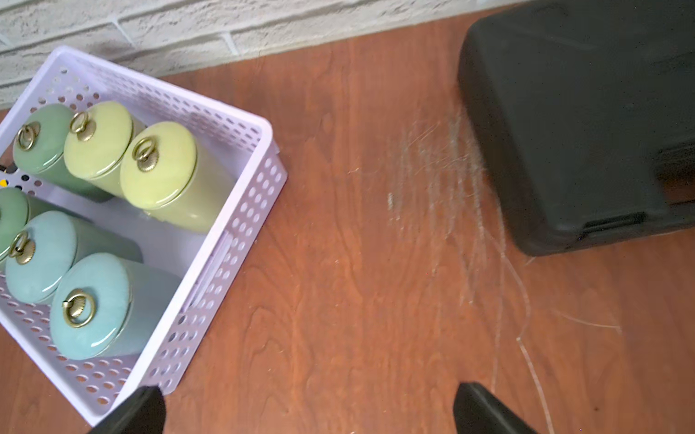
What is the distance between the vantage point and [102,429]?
6.8 cm

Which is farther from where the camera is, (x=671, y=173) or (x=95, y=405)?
(x=671, y=173)

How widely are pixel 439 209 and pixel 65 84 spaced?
50.2 centimetres

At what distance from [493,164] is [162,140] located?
0.284 m

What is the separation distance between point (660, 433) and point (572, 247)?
12.3 cm

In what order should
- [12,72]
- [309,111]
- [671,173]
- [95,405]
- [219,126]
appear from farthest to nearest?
[12,72]
[309,111]
[219,126]
[671,173]
[95,405]

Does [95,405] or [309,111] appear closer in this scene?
[95,405]

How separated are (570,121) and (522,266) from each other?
4.14 inches

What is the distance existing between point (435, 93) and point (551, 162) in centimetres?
15.2

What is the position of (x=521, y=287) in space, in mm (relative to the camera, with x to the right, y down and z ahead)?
(137, 53, 263)

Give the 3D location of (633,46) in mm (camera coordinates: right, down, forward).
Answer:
(195, -109, 241)

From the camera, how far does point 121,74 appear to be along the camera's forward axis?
334 millimetres

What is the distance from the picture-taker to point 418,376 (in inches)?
9.96

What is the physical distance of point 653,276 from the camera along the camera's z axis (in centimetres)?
25.3

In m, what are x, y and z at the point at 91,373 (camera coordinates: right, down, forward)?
(-0.231, 0.132, 0.250)

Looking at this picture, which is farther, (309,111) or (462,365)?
(309,111)

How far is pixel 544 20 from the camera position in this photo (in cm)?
26.0

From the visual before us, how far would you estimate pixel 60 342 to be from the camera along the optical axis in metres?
0.214

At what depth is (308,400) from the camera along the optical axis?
258 millimetres

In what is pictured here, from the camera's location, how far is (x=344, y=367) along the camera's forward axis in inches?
10.36

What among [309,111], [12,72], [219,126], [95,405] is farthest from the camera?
[12,72]

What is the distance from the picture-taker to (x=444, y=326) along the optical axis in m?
0.262

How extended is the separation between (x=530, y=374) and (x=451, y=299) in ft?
0.233
